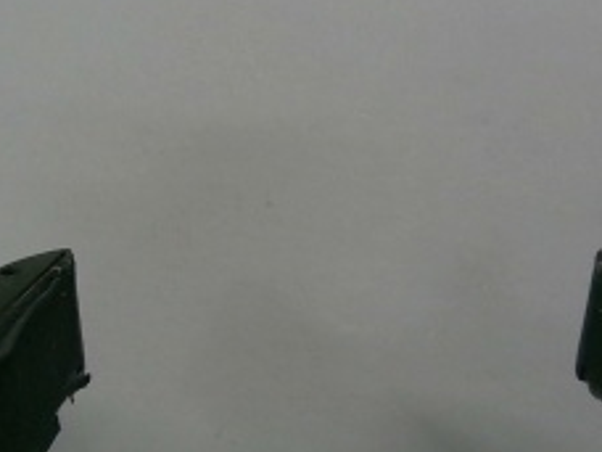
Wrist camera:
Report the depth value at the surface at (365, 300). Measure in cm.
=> ~14.4 centimetres
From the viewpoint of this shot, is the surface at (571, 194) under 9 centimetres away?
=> no
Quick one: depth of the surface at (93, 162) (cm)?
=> ~16.0 centimetres
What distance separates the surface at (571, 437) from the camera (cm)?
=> ~13.0 centimetres
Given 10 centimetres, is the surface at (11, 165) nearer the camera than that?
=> no
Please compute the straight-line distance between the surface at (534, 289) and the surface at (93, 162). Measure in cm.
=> ~12.4 centimetres
